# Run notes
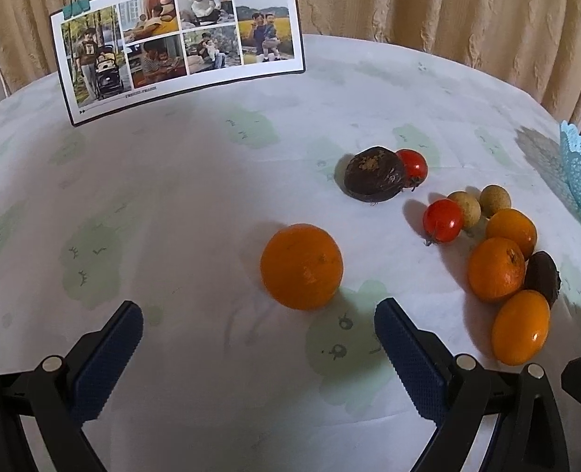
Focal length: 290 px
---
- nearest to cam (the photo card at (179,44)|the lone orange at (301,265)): lone orange
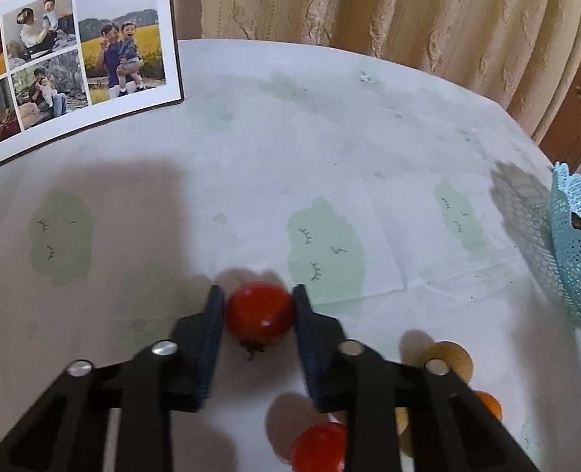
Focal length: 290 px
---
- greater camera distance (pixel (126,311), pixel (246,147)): pixel (246,147)
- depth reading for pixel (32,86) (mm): 134
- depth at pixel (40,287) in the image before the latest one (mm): 130
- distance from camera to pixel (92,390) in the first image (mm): 60
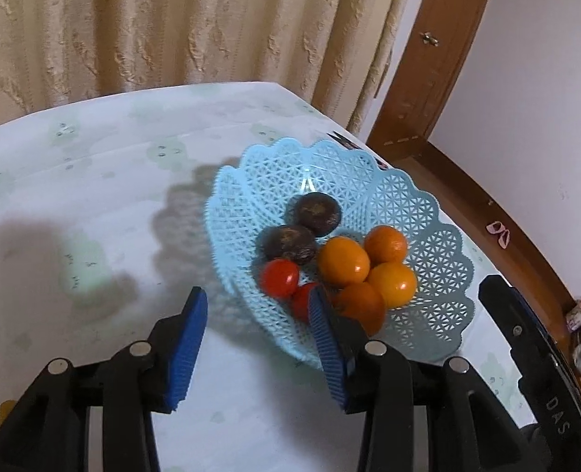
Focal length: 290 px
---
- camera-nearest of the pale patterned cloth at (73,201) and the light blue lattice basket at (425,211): pale patterned cloth
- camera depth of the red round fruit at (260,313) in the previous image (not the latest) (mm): 111
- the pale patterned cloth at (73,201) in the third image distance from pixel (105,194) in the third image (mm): 33
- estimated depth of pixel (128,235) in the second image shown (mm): 140
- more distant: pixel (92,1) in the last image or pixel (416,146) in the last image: pixel (416,146) in the last image
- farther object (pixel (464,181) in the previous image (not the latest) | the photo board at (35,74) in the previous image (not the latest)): pixel (464,181) in the previous image (not the latest)
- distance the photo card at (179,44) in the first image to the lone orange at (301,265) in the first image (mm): 288
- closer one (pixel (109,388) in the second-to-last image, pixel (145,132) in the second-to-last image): pixel (109,388) in the second-to-last image
